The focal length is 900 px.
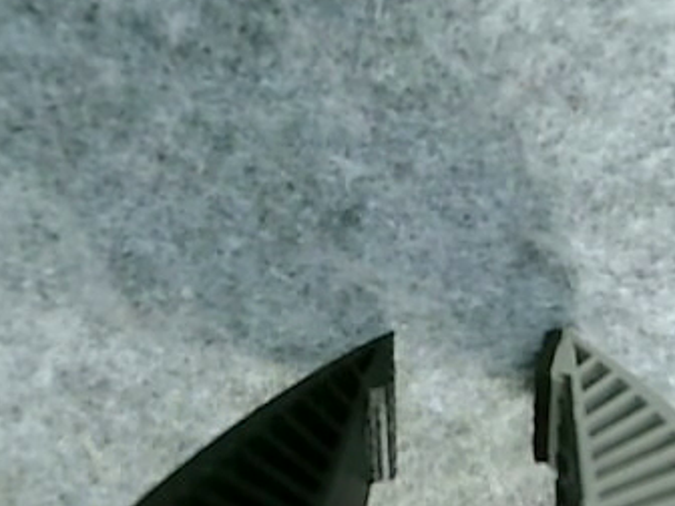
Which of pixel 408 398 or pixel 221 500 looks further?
pixel 408 398

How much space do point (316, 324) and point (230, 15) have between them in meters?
0.041

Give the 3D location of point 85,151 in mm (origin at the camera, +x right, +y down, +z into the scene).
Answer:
(-31, -12, 115)

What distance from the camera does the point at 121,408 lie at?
131mm

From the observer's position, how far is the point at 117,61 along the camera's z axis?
0.110 meters

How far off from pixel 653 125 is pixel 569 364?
3.1 centimetres

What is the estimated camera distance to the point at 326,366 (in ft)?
0.384

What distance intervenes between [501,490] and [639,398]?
0.032 meters

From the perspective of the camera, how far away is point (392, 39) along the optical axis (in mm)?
105

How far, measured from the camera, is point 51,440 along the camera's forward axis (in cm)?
13.4

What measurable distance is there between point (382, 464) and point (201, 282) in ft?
0.110

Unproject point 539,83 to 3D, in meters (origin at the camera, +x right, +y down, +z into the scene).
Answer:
(0.024, -0.020, 0.105)

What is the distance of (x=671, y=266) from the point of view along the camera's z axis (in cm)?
11.2

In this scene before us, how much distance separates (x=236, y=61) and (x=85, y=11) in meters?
0.018

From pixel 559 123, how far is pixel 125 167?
0.176 feet

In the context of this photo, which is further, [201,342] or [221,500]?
[201,342]

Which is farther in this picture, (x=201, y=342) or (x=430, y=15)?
(x=201, y=342)

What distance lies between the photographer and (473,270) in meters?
0.116

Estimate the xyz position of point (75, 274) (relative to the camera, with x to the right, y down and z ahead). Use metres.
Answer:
(-0.034, 0.003, 0.123)

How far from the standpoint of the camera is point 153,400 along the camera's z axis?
0.425ft

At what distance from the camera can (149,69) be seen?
11.0 cm
